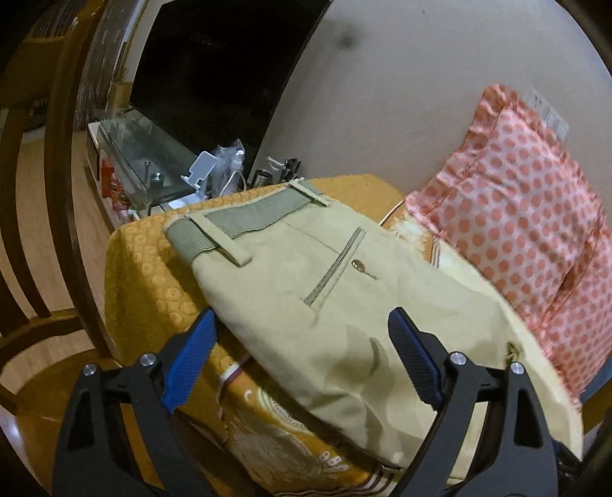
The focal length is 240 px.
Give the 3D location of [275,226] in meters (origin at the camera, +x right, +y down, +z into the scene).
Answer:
(-0.023, -0.019, 0.183)

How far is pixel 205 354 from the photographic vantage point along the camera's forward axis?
3.65 inches

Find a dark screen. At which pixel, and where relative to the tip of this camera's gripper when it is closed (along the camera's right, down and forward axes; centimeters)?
(221, 64), offset (-27.2, -63.9, 41.4)

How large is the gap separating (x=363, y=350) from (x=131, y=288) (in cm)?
16.9

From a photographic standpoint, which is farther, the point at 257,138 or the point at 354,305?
the point at 257,138

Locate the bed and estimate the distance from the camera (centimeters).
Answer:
(145, 275), 11.9 centimeters

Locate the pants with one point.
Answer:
(328, 290)

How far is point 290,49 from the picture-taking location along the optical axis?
0.441 m

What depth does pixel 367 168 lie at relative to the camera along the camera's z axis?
63.8 cm

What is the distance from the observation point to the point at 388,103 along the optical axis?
537mm

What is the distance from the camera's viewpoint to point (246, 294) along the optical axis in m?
0.114

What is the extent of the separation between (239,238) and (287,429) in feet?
0.379

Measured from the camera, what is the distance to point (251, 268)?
12.9 centimetres

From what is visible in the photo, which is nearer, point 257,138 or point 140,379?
point 140,379

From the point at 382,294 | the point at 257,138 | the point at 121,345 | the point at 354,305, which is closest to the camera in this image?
the point at 354,305

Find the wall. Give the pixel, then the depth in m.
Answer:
(401, 95), 0.508 m

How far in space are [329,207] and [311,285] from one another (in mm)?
128

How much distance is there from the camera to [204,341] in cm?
9.4

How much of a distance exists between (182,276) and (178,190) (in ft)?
2.227

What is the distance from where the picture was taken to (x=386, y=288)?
6.94 inches

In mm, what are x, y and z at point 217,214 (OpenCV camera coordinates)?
(-61, -25, 153)
